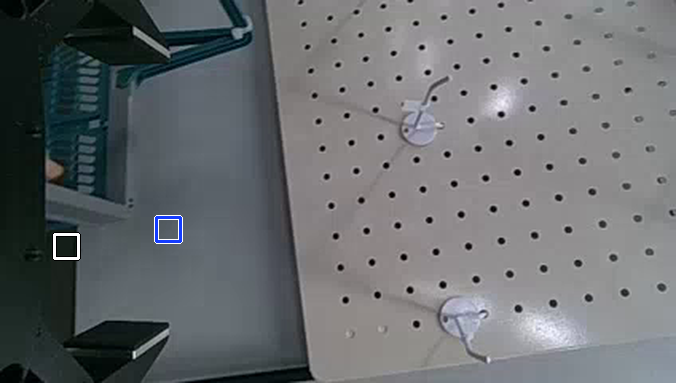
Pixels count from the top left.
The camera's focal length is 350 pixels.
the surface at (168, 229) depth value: 374 millimetres.
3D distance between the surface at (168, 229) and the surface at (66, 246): 113 millimetres.
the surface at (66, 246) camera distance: 373 millimetres.
